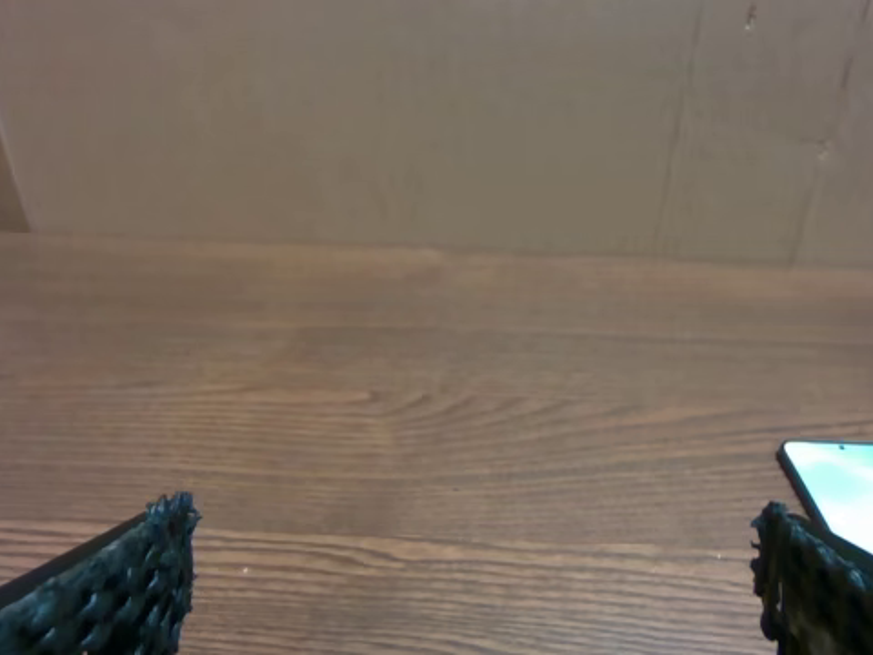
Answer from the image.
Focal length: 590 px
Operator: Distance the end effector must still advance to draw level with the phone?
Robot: 18 centimeters
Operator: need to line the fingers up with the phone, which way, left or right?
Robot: right
